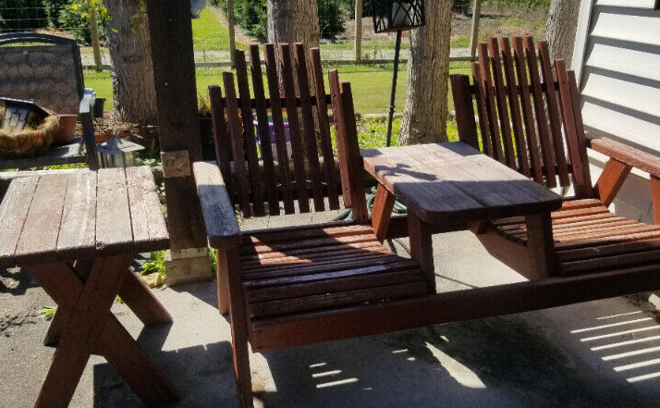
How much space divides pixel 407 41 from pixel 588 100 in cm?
918

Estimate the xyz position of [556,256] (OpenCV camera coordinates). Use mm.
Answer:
(965, 224, 2465)

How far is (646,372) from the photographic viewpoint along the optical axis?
2.60 metres

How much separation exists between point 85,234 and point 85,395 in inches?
32.4

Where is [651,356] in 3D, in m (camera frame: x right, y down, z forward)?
(1.50, 0.71, 2.71)

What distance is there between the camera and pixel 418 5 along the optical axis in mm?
3578

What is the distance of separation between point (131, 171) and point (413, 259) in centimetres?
142

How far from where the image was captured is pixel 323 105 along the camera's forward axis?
2985 millimetres

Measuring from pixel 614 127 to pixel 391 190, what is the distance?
5.88 ft

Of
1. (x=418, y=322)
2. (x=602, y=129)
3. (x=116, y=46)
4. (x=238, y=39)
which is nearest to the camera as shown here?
(x=418, y=322)

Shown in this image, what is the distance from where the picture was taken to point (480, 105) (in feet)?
10.3

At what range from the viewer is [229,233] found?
1963 millimetres

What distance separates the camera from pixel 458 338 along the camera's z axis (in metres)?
2.85

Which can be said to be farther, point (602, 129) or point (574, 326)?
point (602, 129)

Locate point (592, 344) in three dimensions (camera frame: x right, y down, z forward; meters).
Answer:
(1.28, 0.68, 2.81)

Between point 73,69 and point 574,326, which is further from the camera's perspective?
point 73,69

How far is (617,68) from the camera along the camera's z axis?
3.37 meters

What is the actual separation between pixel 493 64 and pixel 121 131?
3149 millimetres

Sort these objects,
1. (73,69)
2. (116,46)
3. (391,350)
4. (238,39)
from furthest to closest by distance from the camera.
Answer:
(238,39) → (116,46) → (73,69) → (391,350)

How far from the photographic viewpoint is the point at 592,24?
141 inches

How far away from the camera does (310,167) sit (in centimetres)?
303

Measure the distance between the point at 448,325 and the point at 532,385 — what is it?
55 centimetres

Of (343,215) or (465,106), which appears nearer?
(465,106)
